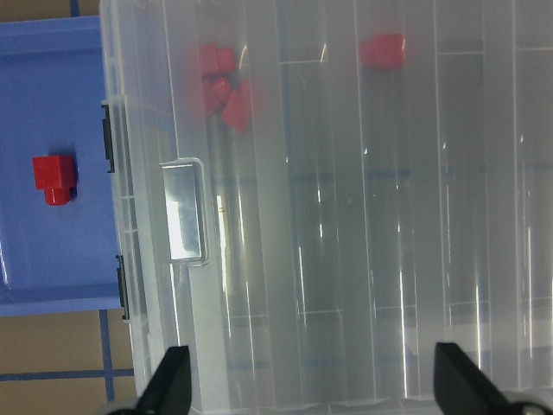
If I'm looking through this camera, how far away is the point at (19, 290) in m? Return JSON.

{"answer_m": 0.493}

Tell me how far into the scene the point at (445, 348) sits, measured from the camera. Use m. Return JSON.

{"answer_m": 0.134}

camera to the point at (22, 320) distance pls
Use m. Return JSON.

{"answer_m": 0.492}

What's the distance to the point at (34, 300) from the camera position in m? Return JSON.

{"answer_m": 0.473}

